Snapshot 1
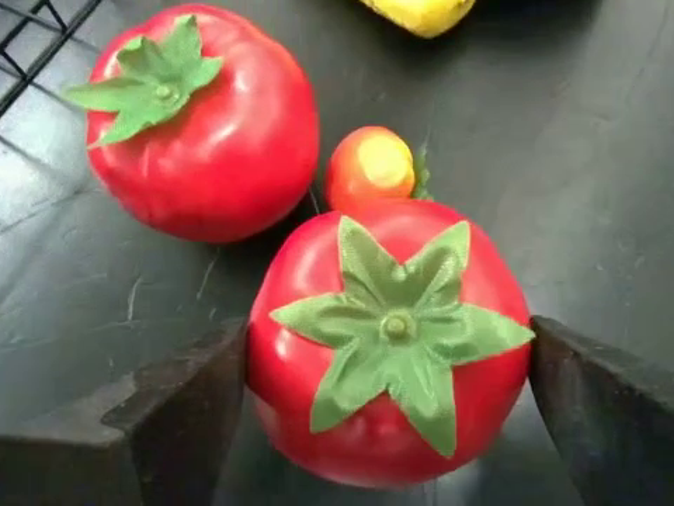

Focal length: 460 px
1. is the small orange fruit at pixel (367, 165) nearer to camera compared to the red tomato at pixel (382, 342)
no
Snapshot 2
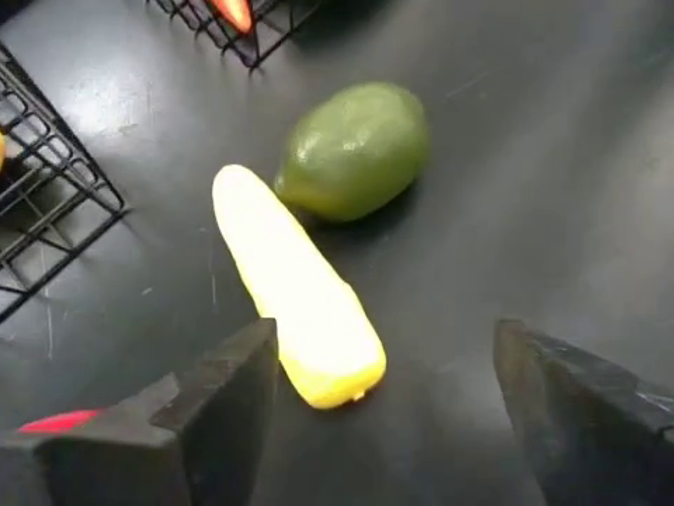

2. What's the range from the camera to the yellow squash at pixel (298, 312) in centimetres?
17.3 cm
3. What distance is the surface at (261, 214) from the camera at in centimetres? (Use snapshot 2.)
19.7 cm
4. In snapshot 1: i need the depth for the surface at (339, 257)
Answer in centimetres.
9.9 cm
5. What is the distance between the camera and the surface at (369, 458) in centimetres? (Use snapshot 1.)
9.2 cm
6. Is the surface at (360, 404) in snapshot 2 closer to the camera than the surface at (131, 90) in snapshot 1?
no
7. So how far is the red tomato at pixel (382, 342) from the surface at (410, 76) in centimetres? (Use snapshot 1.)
11.6 cm
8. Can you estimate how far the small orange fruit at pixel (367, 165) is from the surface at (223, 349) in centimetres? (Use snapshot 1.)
6.6 cm
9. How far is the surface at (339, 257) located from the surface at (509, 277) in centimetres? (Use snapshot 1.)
3.9 cm
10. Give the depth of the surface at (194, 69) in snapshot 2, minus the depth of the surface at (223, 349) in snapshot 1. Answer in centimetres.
18.8 cm
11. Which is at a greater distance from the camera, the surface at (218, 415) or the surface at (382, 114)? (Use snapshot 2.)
the surface at (382, 114)
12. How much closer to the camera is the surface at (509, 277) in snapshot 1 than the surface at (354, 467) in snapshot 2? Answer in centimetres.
8.1 cm
